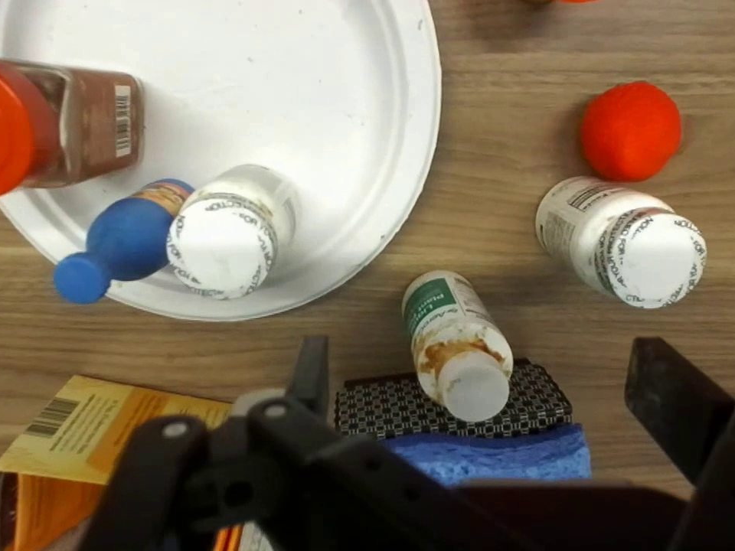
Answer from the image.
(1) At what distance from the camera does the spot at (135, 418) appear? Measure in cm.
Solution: 28.9
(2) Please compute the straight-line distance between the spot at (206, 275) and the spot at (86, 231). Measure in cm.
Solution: 10.4
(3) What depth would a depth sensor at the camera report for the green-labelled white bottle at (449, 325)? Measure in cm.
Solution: 23.5
